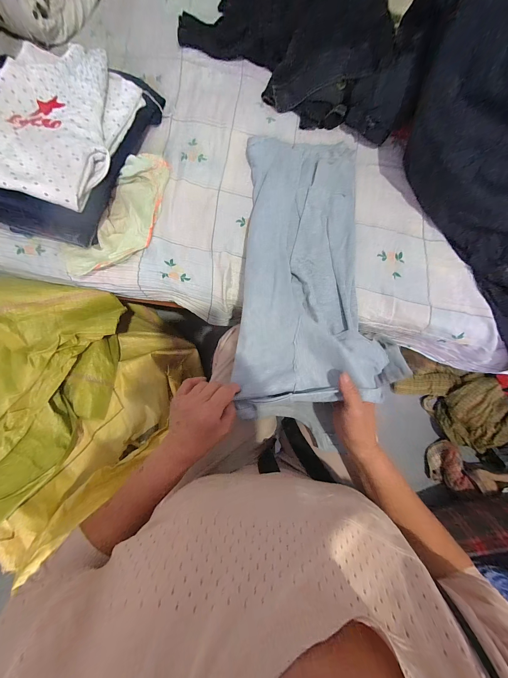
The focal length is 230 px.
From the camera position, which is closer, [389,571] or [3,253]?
[389,571]

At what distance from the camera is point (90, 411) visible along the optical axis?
0.538m

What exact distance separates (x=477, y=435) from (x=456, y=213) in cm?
70.3

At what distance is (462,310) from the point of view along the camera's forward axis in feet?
1.469

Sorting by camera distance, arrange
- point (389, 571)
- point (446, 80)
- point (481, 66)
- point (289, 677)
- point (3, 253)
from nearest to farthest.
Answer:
point (289, 677), point (389, 571), point (481, 66), point (446, 80), point (3, 253)

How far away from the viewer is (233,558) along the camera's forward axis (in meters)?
0.194

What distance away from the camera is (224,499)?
0.828 ft

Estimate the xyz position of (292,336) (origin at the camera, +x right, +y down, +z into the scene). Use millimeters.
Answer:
(64, -4, 389)

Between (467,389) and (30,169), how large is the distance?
4.020 feet

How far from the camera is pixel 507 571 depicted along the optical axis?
0.638m

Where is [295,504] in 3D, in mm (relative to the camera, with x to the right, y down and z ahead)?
(44, 178, 253)

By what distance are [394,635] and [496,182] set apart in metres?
0.600

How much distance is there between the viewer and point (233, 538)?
211mm

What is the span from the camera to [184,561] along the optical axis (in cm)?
18.6

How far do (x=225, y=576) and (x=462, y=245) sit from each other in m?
0.625

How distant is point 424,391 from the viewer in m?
0.829

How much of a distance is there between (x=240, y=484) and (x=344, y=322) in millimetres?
314

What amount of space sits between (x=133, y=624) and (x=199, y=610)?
0.040 metres

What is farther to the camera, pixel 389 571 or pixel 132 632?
pixel 389 571

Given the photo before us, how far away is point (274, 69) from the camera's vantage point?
524 millimetres

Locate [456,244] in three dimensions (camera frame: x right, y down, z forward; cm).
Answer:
(39.9, -18.7, 46.4)

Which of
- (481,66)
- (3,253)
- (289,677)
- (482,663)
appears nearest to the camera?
(289,677)
